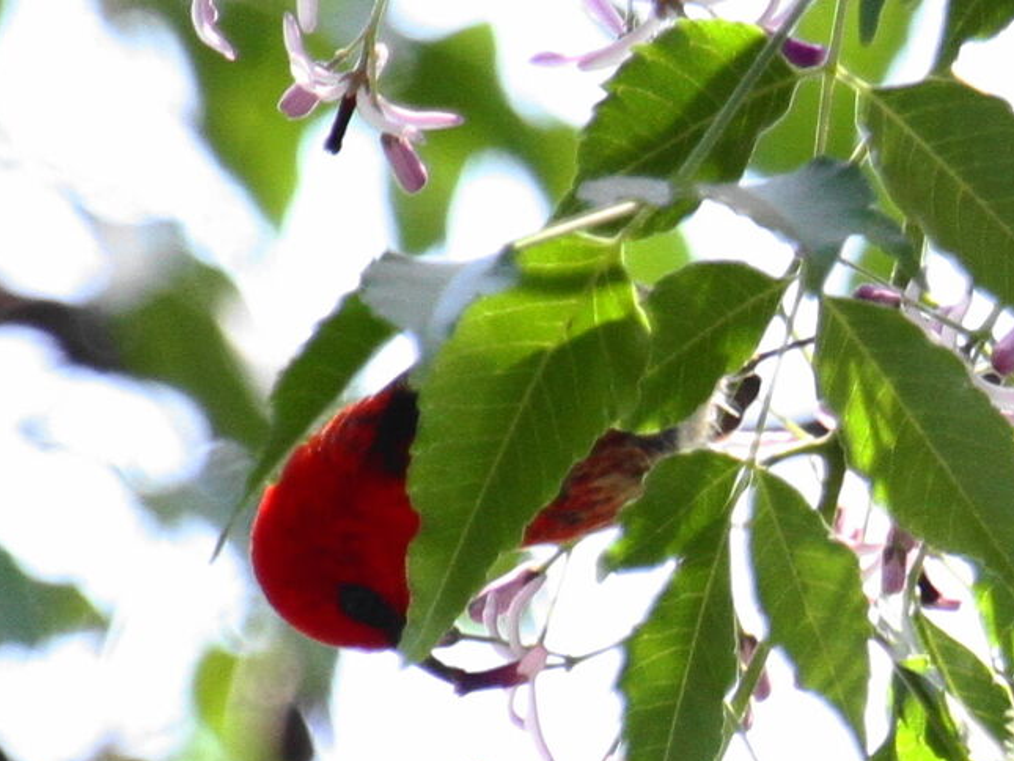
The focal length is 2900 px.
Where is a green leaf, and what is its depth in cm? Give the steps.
Position in the image: (513, 415)
Endpoints: (400, 648), (602, 246)
Size in pixels = √((602 − 400)² + (648 − 246)²) = 450 px
Real size ≈ 5.4 cm
Depth = focal length × real size / size in pixels = 2900 × 5.4 / 450 = 34.8 cm
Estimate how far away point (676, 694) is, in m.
0.38
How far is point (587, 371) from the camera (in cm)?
34.7
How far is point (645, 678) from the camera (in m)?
0.38
